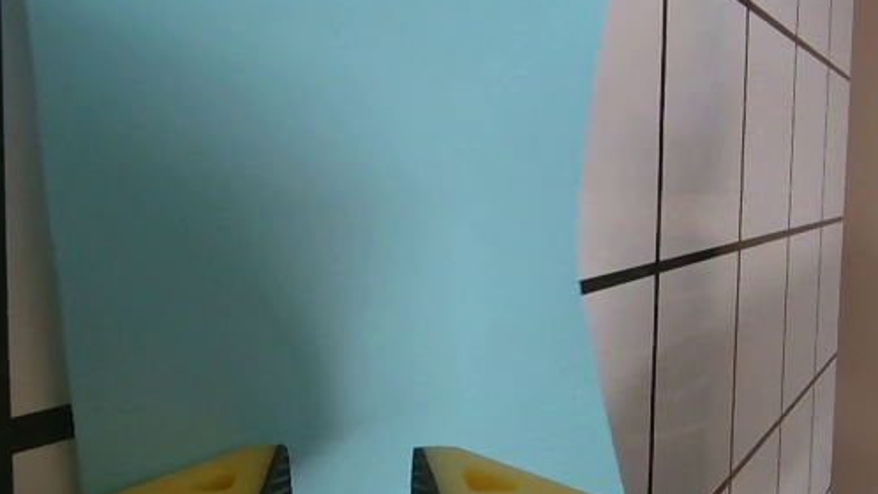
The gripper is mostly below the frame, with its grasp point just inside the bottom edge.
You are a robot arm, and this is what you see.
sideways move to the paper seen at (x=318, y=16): 0.5 cm to the left.
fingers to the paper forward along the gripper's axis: 3.9 cm.
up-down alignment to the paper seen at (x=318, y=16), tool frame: 5.3 cm up.
